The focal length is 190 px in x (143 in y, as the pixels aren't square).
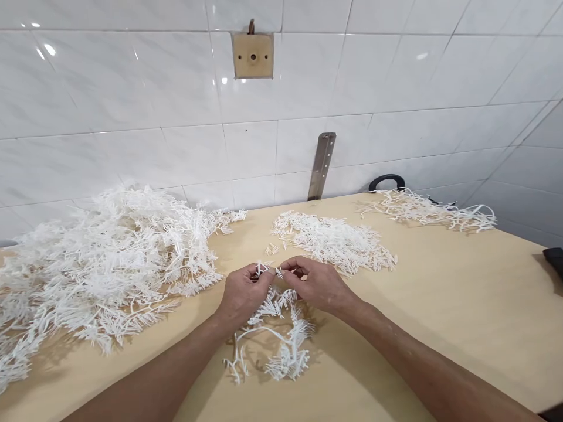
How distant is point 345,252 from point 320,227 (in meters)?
0.104

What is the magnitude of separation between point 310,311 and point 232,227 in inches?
13.02

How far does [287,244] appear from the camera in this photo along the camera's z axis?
19.37 inches

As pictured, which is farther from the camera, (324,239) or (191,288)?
(324,239)

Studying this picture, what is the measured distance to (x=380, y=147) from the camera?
721 mm

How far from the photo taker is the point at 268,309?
0.300 m

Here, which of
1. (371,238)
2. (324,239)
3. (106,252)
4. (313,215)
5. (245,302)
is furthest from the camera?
(313,215)

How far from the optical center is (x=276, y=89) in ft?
1.476

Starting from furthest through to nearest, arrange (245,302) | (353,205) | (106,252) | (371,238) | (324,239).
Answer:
(353,205), (371,238), (324,239), (106,252), (245,302)

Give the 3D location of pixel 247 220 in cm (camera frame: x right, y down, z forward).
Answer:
(-11.1, 4.2, 58.6)

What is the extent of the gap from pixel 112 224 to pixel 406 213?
806 mm

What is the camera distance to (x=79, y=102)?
11.92 inches

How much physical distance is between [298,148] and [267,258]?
42.9cm

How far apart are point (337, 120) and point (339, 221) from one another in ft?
1.255

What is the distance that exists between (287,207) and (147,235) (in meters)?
0.453

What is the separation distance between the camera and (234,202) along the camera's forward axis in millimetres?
620

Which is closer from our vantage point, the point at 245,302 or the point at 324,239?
the point at 245,302

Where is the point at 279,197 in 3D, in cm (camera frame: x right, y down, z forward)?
(-1.1, -6.3, 68.5)

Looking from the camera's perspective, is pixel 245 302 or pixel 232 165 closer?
pixel 245 302

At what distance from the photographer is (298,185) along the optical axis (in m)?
0.681

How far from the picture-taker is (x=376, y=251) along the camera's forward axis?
0.500 metres

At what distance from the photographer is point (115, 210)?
0.375 meters

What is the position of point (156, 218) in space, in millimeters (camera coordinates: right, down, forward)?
(-293, 24, 387)
